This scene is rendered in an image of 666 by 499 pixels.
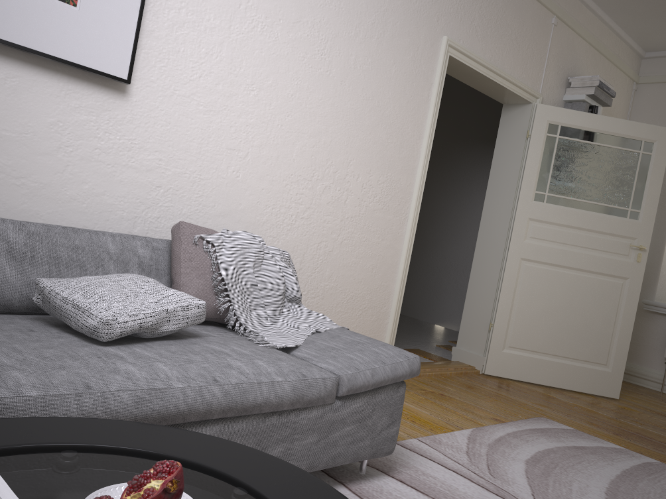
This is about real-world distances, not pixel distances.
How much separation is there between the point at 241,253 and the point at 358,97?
1394mm

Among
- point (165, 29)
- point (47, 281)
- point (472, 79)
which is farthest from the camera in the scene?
point (472, 79)

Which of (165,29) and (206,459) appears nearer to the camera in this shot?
(206,459)

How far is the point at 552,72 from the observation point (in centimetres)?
470

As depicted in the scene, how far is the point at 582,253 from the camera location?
4.52 m

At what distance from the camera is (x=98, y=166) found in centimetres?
248

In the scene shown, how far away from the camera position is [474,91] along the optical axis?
23.7ft

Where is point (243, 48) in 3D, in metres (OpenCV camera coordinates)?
(-0.43, -0.97, 2.84)

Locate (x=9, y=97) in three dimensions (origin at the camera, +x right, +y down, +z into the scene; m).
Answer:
(-1.20, -0.57, 2.24)

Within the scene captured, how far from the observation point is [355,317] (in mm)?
3619

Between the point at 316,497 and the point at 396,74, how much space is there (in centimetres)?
295

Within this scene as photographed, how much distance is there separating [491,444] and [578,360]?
204cm

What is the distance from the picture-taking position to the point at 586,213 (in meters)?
4.51

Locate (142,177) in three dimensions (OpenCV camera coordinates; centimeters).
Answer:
(-84, -31, 261)

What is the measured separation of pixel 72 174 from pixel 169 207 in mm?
439

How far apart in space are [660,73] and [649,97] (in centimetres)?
24

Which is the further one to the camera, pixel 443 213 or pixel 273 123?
pixel 443 213

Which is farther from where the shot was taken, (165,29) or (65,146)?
(165,29)

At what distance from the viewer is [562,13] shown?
15.1 feet

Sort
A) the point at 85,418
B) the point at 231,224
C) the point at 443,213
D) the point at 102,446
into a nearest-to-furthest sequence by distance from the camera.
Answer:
the point at 102,446 < the point at 85,418 < the point at 231,224 < the point at 443,213

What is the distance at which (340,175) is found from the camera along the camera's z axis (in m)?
3.37

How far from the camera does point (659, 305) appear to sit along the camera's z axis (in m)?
5.29

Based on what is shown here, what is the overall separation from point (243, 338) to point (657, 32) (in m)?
4.98
